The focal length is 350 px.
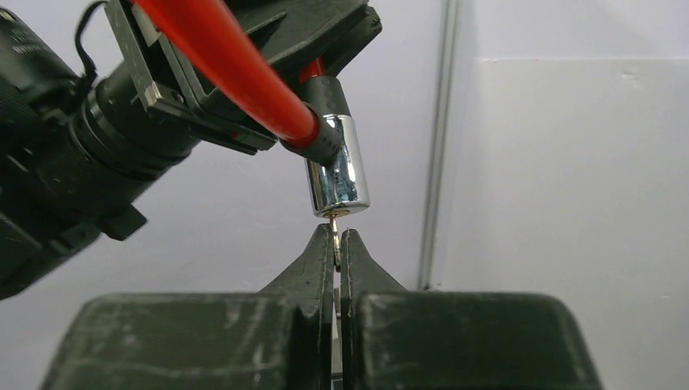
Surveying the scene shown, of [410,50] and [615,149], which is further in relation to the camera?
[410,50]

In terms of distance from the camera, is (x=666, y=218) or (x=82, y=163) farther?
(x=666, y=218)

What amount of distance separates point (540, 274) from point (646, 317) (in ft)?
0.58

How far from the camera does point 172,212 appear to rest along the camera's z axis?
1.951 ft

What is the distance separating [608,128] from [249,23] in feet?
2.08

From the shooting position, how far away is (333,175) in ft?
0.47

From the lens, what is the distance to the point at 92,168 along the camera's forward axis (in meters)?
0.19

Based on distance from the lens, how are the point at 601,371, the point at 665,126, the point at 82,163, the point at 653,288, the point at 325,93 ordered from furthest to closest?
1. the point at 601,371
2. the point at 653,288
3. the point at 665,126
4. the point at 82,163
5. the point at 325,93

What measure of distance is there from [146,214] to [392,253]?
0.57 meters

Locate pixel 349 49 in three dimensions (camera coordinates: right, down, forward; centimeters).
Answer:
(0.2, -6.8, 16.4)

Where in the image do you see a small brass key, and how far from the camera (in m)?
(335, 231), 0.138 m

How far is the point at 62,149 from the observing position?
187 mm

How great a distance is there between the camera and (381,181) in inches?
32.30

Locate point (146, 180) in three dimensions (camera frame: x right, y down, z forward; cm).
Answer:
(-12.0, -0.9, 20.9)

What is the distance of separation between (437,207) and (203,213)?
0.57 metres

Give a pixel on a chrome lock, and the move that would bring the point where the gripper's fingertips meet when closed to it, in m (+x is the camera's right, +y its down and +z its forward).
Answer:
(337, 175), offset (0.000, -0.025, -0.008)

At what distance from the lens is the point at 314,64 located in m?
0.16

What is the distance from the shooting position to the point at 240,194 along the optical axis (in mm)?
648

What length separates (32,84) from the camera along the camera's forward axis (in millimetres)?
184
